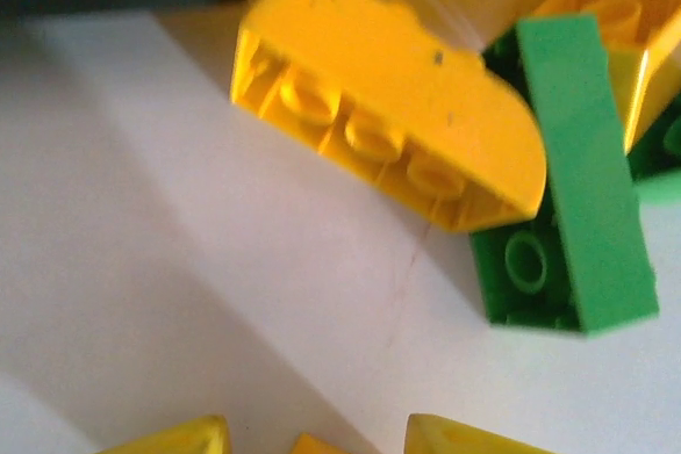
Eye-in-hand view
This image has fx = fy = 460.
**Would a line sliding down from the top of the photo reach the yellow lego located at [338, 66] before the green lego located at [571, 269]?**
yes

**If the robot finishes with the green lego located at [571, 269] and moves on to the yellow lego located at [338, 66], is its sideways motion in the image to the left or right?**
left

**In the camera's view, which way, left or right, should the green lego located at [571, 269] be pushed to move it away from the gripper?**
right

